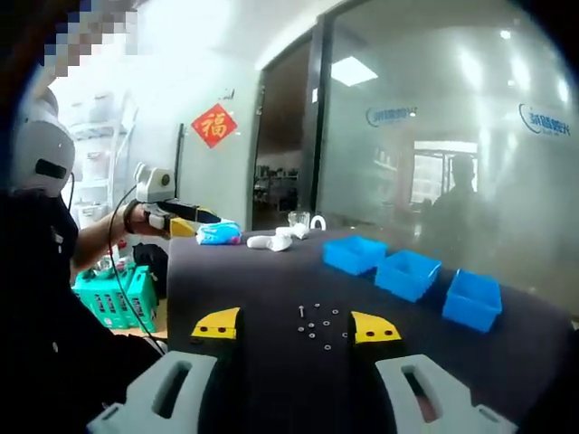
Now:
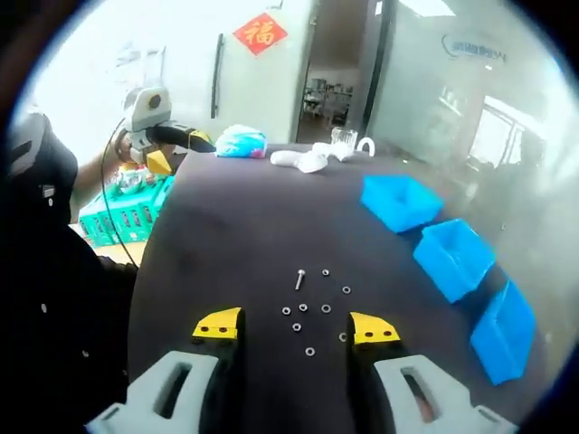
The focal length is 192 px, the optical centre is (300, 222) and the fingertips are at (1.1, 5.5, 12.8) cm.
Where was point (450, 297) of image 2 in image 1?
[413, 299]
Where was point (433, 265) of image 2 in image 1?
[392, 284]
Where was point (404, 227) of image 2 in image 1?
[363, 269]
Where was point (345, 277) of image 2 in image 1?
[331, 305]
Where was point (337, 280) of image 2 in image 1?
[327, 307]
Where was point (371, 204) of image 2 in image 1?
[333, 261]
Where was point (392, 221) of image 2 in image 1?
[352, 268]
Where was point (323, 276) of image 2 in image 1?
[316, 307]
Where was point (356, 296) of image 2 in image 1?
[343, 314]
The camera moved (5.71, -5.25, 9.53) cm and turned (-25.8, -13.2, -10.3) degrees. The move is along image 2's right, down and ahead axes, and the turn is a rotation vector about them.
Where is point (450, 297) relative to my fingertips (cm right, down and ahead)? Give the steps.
In image 1: (413, 299)
Lens distortion: large, but it mostly cancels out here
Corrected for the turn = (413, 299) rotated by (25.8, 13.2, 10.3) degrees = (457, 238)
Shift in y = 238 − 297 = -59 px
Pixels from centre = 238 − 222 = 16 px
Depth = (focal length × move down − pixels from centre × move ahead) / shift = (192 × (-5.25) − 16 × 9.53) / (-59) = (-1008 − 152.48) / (-59) = -1160.48 / (-59) = 19.7 cm
Right of the camera ≈ 21.7 cm
Down from the camera ≈ 10.8 cm
Offset = (right, down, depth) − fingertips = (21.7, 10.8, 19.7) − (1.1, 5.5, 12.8) = (20.6, 5.3, 6.9) cm
Is that point where the fingertips would close? no
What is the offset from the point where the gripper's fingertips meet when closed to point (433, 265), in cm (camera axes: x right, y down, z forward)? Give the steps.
In image 1: (392, 284)
Lens distortion: too large to triangulate
Estimated depth ≈ 22.8 cm
Right of the camera ≈ 19.7 cm
Down from the camera ≈ 6.3 cm
Offset = (right, down, depth) − fingertips = (19.7, 6.3, 22.8) − (1.1, 5.5, 12.8) = (18.6, 0.8, 10.0) cm
Is that point where the fingertips would close? no
